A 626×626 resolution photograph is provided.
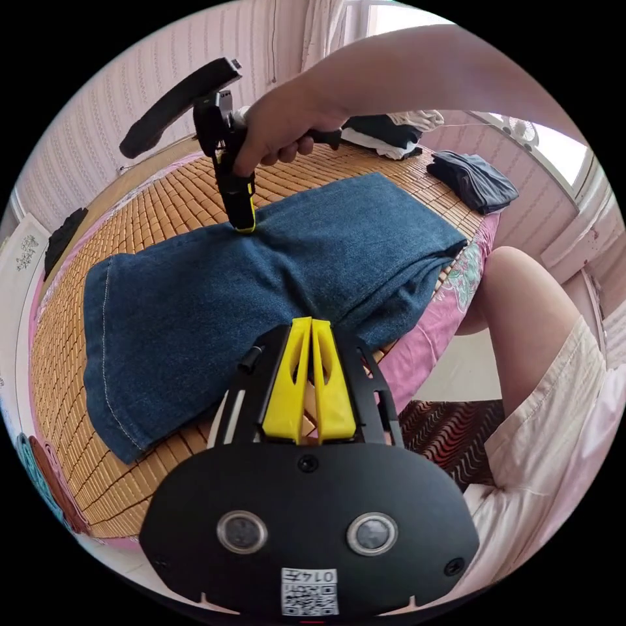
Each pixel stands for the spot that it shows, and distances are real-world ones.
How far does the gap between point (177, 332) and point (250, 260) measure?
12.3cm

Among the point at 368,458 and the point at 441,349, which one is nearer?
the point at 368,458

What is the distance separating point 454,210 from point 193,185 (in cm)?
69.0

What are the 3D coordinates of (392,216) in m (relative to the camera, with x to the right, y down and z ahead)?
(0.126, -0.172, 0.266)

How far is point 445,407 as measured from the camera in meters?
0.382

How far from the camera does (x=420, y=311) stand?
0.203 m

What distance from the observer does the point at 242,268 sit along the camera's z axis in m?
0.210

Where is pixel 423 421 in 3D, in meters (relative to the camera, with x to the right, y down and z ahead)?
(0.296, 0.283, 0.416)

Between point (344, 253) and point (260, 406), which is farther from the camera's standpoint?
point (344, 253)

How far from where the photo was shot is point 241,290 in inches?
7.81

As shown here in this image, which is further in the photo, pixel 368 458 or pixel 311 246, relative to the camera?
pixel 311 246

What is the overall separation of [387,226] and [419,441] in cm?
48.6

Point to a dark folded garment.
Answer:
[473,182]

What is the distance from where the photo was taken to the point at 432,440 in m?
0.325

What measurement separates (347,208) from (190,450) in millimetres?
387

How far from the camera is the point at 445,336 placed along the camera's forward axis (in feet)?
0.758

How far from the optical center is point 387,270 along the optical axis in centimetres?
22.1

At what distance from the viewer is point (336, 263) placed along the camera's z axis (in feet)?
0.727
